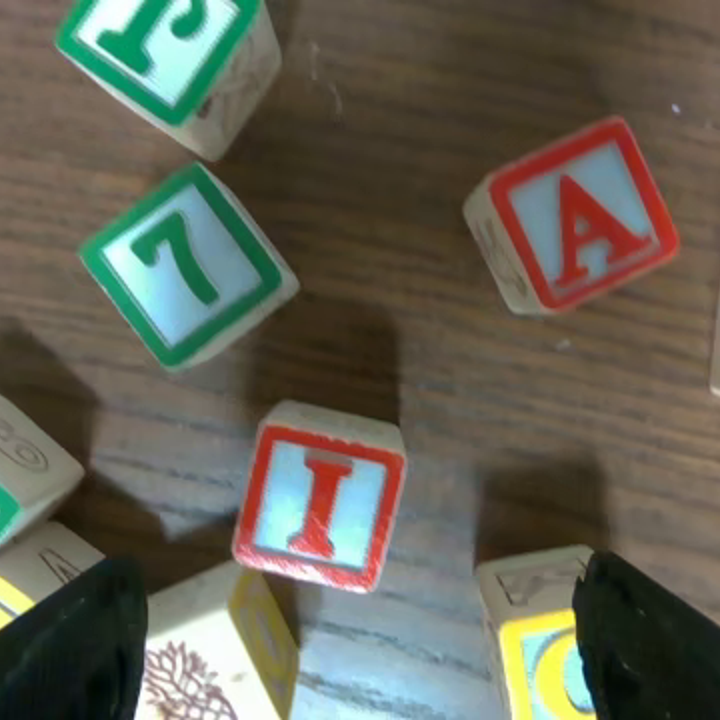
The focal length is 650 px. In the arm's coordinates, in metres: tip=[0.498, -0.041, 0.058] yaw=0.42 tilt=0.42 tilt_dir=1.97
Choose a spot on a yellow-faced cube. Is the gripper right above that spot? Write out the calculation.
Yellow-faced cube: pixel (53, 557)
Spot straight below the gripper: (349, 525)
Gap right in the image ≈ -0.066 m
Gap up in the image ≈ -0.013 m
Image right, in the arm's axes = (cos(yaw), sin(yaw)) = (cos(0.42), sin(0.42)) = (0.913, 0.408)
Image up, in the arm's axes = (-sin(yaw), cos(yaw)) = (-0.408, 0.913)
Move = gap right × image right + gap up × image up = -0.066 × (0.913, 0.408) + (-0.013) × (-0.408, 0.913) = (-0.055, -0.039) m
Goal = tip + move = (0.498, -0.041) + (-0.055, -0.039) = (0.443, -0.080) m
Distance to move = √((-0.055)² + (-0.039)²) = 0.067 m
Lined up (within 0.02 m)? 0.067 ≥ 0.02, so no
